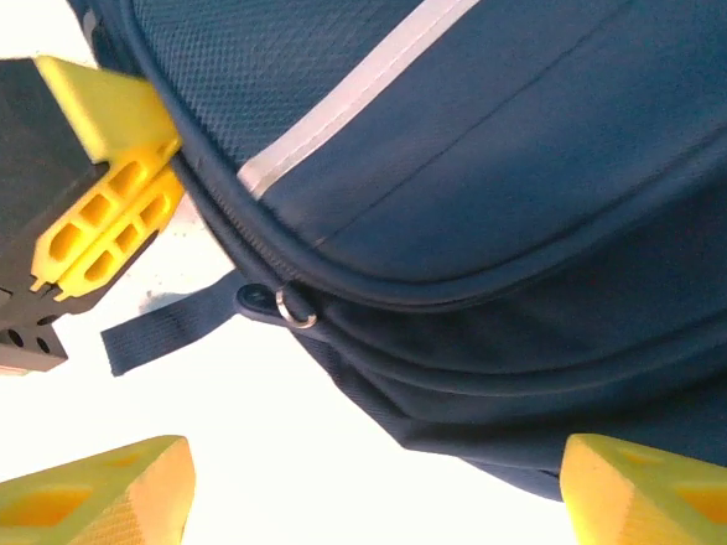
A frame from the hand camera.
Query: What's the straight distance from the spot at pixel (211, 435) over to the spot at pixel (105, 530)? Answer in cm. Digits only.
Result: 20.2
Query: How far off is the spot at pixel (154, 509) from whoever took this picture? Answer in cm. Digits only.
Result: 8.0
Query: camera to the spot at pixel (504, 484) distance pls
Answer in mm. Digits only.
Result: 199
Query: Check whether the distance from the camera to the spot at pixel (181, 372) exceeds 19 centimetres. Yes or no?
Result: yes
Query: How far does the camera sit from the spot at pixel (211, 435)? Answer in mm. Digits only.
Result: 256
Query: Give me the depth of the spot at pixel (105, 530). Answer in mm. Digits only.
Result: 66
